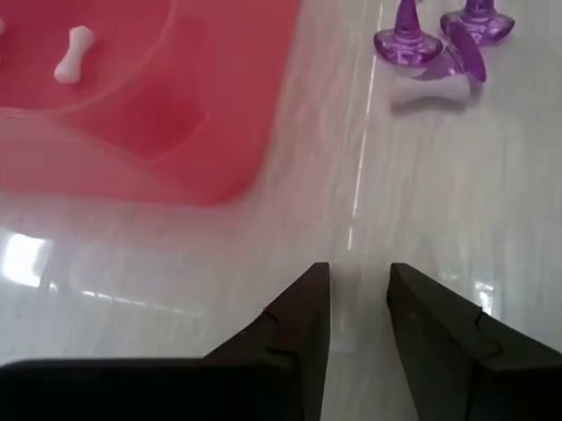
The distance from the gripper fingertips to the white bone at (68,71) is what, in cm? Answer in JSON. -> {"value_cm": 12.2}
